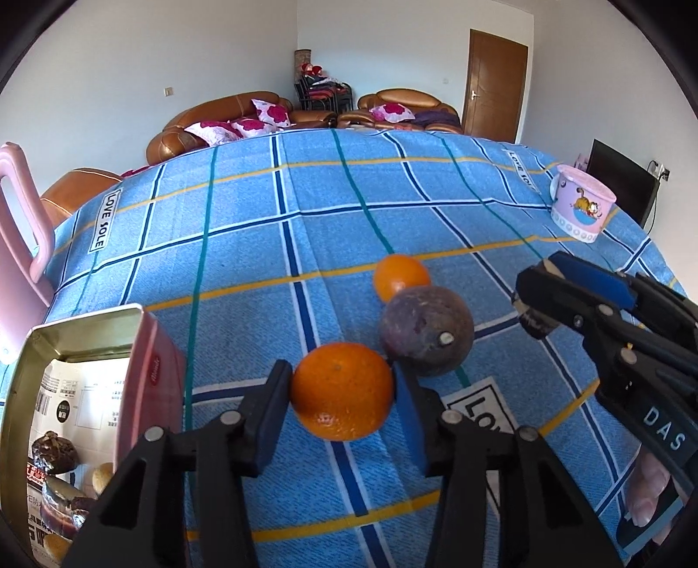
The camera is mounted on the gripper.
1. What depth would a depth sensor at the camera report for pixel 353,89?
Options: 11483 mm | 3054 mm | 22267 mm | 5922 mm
3054 mm
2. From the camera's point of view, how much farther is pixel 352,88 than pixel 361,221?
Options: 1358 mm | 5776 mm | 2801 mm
2801 mm
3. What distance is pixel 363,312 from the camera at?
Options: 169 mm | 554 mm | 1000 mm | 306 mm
169 mm
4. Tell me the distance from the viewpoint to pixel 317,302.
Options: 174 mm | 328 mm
174 mm
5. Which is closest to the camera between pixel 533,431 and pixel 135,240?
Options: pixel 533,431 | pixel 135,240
pixel 533,431
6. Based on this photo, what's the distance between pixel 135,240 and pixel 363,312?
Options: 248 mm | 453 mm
248 mm
